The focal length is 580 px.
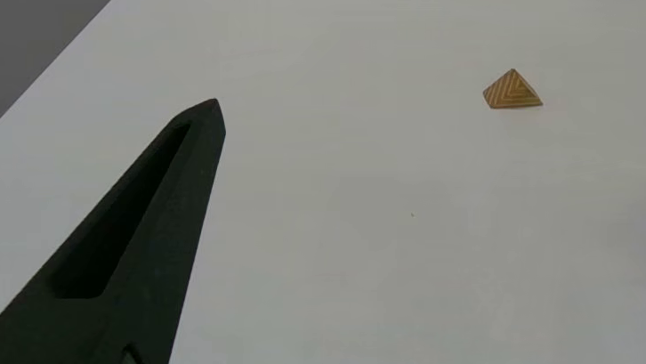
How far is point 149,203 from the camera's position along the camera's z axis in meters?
0.093

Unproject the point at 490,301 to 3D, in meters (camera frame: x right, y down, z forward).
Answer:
(0.100, 0.071, 0.334)

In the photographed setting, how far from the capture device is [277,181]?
0.416 metres

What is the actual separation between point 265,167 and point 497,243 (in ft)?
0.567

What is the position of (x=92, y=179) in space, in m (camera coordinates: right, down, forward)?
(-0.156, -0.003, 0.424)

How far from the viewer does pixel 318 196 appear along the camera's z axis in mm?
404

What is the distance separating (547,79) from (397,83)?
14.0 cm

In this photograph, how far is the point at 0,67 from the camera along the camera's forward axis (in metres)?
0.898

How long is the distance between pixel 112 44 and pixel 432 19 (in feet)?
1.025

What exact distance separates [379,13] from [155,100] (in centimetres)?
24.7

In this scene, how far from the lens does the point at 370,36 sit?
56.0cm

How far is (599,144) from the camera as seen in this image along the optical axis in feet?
1.413

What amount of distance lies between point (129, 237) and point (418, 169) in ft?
1.128

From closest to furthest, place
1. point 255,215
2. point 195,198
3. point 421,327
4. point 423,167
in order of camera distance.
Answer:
point 195,198
point 421,327
point 255,215
point 423,167

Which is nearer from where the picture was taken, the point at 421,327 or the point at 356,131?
the point at 421,327

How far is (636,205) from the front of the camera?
1.257ft

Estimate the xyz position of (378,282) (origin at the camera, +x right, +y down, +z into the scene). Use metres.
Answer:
(0.035, 0.060, 0.348)

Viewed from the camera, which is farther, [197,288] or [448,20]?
[448,20]

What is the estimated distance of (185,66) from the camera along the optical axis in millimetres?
527

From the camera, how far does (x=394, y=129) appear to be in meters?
0.454

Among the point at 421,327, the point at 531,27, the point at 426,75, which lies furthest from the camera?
the point at 531,27

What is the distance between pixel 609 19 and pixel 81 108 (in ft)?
1.723

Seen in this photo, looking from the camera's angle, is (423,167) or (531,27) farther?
(531,27)
